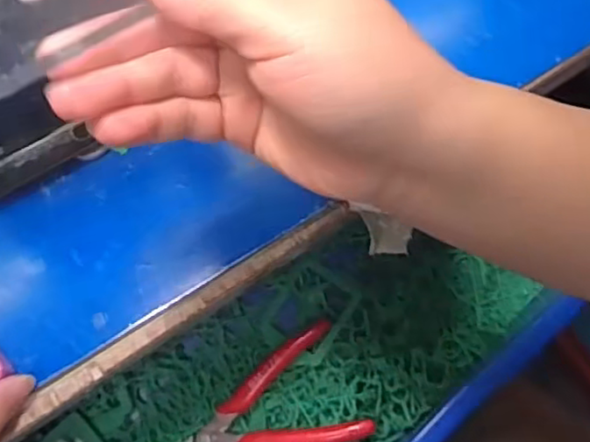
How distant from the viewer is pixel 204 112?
0.725 ft

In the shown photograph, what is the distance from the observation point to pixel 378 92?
180 millimetres

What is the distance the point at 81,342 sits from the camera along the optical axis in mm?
323

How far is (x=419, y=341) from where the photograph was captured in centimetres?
44.9

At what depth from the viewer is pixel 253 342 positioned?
45.6 centimetres

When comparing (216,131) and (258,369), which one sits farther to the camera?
(258,369)

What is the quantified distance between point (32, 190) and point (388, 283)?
0.243 metres

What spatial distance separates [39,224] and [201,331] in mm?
153

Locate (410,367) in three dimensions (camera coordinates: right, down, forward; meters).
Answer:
(0.075, 0.094, 0.440)

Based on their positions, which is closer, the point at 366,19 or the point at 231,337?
the point at 366,19

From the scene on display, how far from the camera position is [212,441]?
0.435 meters

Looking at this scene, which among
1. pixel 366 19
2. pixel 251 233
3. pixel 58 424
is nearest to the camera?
pixel 366 19

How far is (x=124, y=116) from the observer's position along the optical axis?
0.198 meters

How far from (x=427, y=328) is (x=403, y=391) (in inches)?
1.82

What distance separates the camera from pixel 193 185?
1.130ft

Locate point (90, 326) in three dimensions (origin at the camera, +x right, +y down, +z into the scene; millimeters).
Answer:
(-104, 52, 326)

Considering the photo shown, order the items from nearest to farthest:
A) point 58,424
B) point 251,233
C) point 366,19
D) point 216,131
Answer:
point 366,19, point 216,131, point 251,233, point 58,424

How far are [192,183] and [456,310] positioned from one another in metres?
0.221

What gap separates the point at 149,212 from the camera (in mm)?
343

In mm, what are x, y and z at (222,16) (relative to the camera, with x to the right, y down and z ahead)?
(-22, -62, 186)

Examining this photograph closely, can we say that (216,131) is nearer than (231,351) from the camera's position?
Yes

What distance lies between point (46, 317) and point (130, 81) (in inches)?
6.90

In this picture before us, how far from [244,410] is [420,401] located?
11.5 cm
